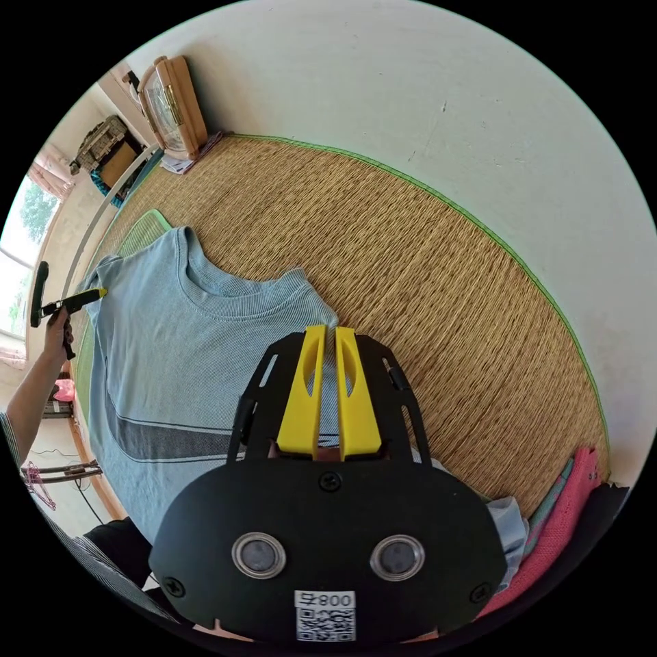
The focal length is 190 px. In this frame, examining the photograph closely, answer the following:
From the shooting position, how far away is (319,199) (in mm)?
226

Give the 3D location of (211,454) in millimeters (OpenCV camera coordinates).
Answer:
(-157, 162, 200)

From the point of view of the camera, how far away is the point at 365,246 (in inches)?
8.18

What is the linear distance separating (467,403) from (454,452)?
6.1 cm

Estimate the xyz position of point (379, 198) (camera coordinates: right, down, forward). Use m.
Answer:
(0.069, -0.181, 0.212)

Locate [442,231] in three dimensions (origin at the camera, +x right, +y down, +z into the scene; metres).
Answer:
(0.144, -0.129, 0.194)

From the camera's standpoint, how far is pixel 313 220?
8.79 inches

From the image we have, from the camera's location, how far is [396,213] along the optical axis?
206 mm

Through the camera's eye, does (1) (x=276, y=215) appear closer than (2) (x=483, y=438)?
No

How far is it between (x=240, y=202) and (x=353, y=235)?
201 millimetres

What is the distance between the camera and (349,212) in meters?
0.217

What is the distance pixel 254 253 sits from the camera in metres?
0.230

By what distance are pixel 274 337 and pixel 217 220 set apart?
233 mm

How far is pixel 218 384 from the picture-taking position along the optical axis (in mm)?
207

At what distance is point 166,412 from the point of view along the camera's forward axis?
8.45 inches

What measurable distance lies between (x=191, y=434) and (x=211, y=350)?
0.131 m

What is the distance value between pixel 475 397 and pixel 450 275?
0.472 feet

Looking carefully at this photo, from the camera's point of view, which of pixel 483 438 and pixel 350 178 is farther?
pixel 350 178

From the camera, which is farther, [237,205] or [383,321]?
[237,205]

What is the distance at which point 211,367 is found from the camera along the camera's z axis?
0.693 ft

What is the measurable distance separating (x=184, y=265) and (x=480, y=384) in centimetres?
43.1
